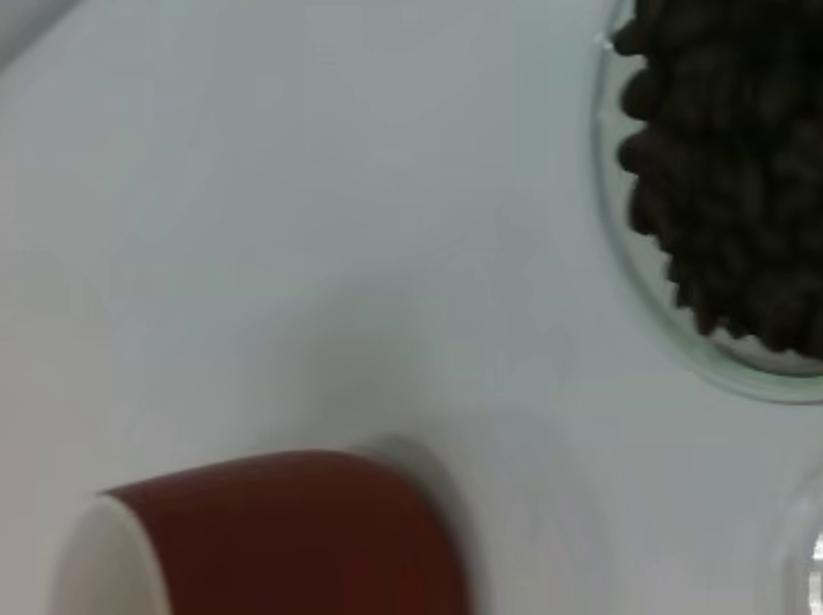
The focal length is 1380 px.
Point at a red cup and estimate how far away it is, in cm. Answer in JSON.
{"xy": [306, 554], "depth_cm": 34.3}
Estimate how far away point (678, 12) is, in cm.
22.8
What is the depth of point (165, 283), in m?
0.519
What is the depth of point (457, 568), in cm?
37.3
